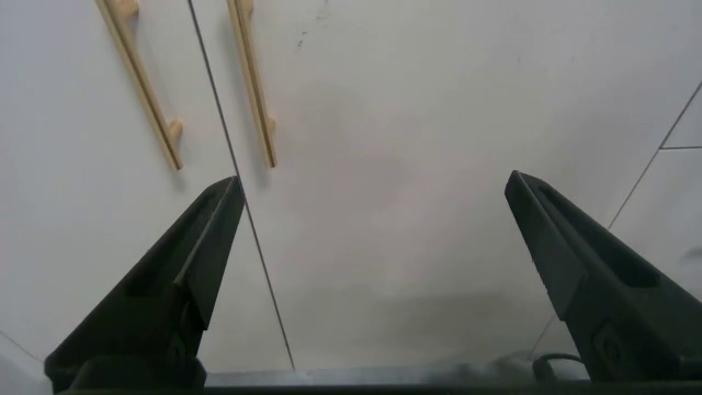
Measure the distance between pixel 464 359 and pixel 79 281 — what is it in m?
0.58

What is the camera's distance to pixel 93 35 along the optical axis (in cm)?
24.3

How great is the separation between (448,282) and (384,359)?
0.23 meters

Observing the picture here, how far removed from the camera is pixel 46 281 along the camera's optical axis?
0.41m

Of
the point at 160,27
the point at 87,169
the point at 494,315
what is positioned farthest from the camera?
the point at 494,315

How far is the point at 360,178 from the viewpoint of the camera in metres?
0.34

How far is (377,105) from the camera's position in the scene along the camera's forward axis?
0.29 meters

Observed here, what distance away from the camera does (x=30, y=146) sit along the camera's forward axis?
0.30 meters

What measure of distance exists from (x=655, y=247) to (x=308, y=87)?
0.46m

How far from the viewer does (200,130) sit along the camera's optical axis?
0.975 feet

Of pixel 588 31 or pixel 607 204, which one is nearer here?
pixel 588 31

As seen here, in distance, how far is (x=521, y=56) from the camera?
10.48 inches

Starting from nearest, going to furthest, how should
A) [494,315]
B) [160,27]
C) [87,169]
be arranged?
1. [160,27]
2. [87,169]
3. [494,315]

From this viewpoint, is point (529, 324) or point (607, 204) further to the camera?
point (529, 324)

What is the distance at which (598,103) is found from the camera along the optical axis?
294 mm

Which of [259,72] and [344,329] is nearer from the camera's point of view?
[259,72]

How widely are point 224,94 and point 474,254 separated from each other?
316 mm

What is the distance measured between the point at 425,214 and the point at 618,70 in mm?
200

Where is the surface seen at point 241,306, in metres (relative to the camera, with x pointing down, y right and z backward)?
(0.138, -0.144, -0.473)

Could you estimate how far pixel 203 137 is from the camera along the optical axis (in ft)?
0.99

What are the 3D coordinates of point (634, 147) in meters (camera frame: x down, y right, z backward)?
(-0.051, 0.261, -0.325)

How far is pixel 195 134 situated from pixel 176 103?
1.14 inches

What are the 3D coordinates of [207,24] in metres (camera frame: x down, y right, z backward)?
(-0.122, -0.098, -0.244)
